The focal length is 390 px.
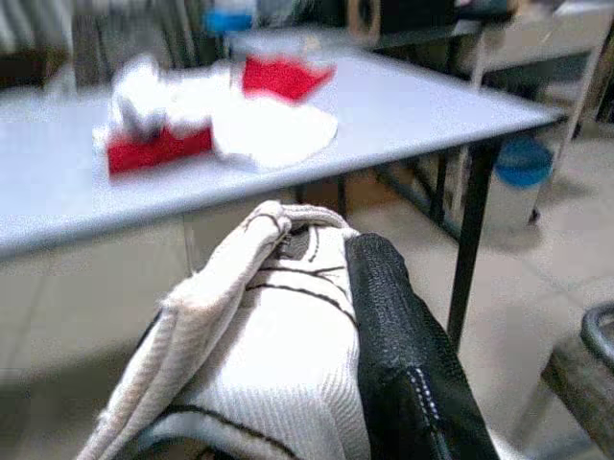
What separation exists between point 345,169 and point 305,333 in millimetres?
375

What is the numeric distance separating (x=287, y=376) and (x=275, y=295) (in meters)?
0.016

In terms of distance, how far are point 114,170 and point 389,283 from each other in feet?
1.391

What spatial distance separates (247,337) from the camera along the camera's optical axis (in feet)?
0.199

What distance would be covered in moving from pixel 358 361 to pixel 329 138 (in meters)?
0.442

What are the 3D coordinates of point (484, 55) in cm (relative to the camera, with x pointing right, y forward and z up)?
(55.1, 121.0, 53.3)

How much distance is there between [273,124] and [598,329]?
0.518 metres

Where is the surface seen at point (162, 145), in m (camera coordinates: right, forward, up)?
(-0.163, 0.436, 0.090)

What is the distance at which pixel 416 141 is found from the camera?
46.7 cm

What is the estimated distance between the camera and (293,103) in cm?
62.0

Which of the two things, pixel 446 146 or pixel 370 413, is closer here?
pixel 370 413

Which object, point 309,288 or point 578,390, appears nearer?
point 309,288

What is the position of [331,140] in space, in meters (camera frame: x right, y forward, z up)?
(0.030, 0.481, 0.105)

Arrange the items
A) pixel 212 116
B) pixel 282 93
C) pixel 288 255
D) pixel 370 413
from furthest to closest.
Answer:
pixel 282 93 > pixel 212 116 > pixel 288 255 > pixel 370 413

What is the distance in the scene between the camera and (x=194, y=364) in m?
0.055

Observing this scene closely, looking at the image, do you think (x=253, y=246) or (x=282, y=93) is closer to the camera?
(x=253, y=246)

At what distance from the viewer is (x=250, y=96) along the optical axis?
0.569m

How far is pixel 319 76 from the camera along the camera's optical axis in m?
0.756

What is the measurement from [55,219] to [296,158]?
9.60 inches

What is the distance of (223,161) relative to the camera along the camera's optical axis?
17.40 inches

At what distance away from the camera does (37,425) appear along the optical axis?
89.9cm

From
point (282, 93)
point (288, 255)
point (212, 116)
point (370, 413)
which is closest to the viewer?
point (370, 413)

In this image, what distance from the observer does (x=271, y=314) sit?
0.064 meters
